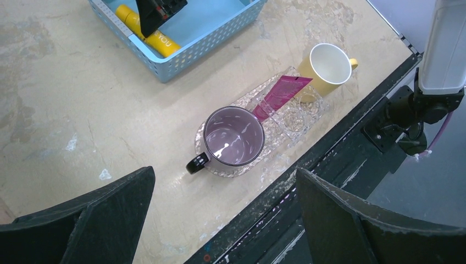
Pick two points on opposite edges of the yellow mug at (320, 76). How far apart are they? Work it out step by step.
Actual span ≈ 11.4 cm
Opposite edges: (303, 102), (339, 49)
Apparent span = √((339 − 303)² + (102 − 49)²) = 64 px
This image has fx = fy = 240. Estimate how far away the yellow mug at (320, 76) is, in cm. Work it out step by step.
Distance from the camera = focal length × actual span ÷ apparent span = 240 × 11.4 ÷ 64 = 42.8 cm
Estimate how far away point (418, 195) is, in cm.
49.0
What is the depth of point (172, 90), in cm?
43.0
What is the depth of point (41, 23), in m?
0.406
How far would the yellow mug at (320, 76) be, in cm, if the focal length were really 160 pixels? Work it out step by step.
Distance from the camera = focal length × actual span ÷ apparent span = 160 × 11.4 ÷ 64 = 28.5 cm
